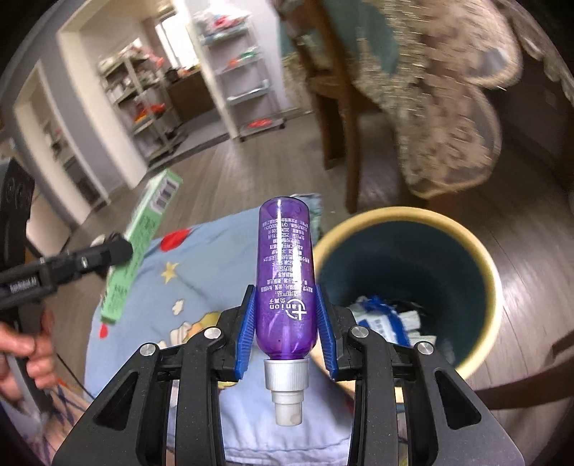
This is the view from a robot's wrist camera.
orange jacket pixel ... Not in frame
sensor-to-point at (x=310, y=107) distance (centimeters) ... 85
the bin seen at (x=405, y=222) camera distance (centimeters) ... 29
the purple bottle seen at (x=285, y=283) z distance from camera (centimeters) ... 10
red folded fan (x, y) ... Can't see any red folded fan
